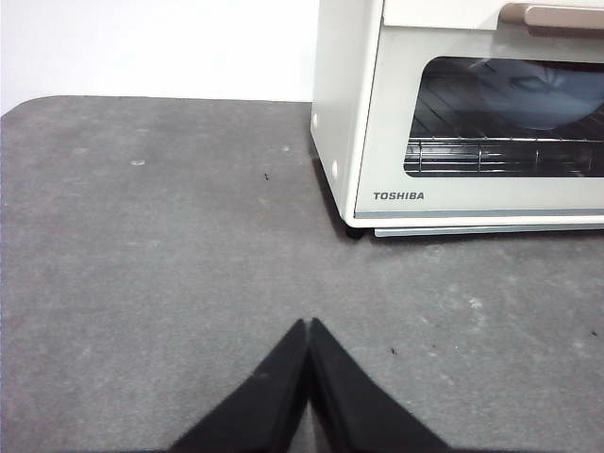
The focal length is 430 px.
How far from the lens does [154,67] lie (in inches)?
26.11

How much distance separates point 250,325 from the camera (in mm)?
285

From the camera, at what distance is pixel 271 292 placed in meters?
0.314

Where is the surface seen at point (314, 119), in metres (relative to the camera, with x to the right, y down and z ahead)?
(0.006, -0.120, 0.480)

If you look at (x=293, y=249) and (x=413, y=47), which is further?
(x=293, y=249)

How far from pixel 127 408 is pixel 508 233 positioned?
0.343 meters

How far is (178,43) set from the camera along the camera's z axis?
651 mm

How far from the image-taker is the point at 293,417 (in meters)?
0.093

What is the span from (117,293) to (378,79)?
0.232 meters

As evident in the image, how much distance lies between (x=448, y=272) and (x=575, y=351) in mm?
100

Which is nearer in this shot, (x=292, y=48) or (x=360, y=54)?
(x=360, y=54)

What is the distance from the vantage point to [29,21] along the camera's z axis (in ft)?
1.985

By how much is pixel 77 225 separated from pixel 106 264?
0.069 meters

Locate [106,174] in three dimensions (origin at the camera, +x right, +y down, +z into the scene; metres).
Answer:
(-0.214, -0.056, 0.454)

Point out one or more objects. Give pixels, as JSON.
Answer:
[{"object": "bowl", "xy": [537, 95]}, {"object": "oven", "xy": [453, 131]}]

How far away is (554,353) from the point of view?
11.10 inches

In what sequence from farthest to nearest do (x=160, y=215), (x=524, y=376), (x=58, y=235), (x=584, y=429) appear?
(x=160, y=215) → (x=58, y=235) → (x=524, y=376) → (x=584, y=429)

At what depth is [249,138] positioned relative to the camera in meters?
0.565
